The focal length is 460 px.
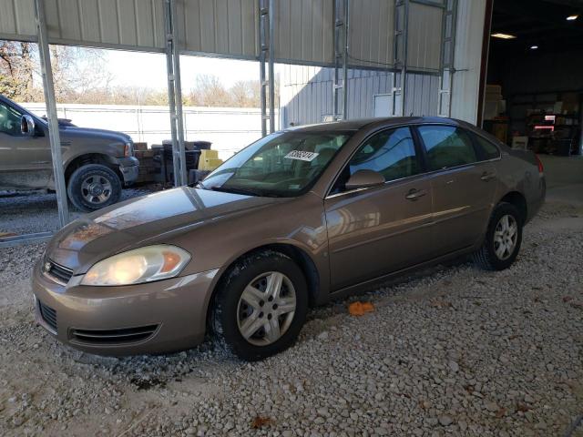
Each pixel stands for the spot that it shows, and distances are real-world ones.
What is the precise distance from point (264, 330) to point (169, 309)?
2.09ft

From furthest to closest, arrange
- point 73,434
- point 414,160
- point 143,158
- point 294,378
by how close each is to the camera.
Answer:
point 143,158 > point 414,160 > point 294,378 > point 73,434

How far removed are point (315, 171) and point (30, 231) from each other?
4.95 meters

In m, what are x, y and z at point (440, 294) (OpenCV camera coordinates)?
(1.26, 0.64, 3.89)

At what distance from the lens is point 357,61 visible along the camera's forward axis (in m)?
8.74

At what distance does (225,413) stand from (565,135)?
2689 centimetres

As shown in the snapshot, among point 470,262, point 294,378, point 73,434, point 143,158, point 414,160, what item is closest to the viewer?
point 73,434

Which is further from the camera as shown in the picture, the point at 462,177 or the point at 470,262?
the point at 470,262

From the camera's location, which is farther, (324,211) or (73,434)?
(324,211)

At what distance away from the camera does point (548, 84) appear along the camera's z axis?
26.2 m

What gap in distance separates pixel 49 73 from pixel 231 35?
2876 millimetres

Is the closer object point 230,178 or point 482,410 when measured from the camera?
point 482,410

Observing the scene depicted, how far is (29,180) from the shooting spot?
24.1 ft

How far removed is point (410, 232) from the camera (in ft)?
11.5

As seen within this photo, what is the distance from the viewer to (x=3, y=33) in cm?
538

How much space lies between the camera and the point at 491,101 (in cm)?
1703

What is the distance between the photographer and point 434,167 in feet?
12.3

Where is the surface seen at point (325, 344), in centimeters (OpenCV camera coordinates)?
(22, 83, 303)

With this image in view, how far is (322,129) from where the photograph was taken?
12.5 feet

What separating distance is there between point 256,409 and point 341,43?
748 cm

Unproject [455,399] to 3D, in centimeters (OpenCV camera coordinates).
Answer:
(87, 96, 245)

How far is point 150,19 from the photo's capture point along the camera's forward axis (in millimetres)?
6527

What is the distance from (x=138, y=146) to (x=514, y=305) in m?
9.33
